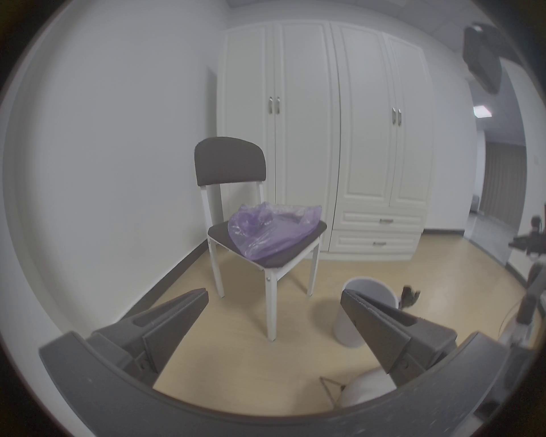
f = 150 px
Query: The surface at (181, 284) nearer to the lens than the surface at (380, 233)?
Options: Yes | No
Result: Yes
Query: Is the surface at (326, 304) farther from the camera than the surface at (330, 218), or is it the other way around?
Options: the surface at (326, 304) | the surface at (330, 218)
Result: the surface at (330, 218)
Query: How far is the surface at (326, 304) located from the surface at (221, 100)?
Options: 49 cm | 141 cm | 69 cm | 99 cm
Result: 141 cm
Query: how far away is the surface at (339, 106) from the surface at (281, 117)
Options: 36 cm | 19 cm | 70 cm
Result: 36 cm
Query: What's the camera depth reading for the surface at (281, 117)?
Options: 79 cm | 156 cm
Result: 79 cm
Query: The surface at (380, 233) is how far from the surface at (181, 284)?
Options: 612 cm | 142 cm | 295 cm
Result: 142 cm
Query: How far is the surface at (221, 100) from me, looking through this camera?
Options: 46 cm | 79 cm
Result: 79 cm
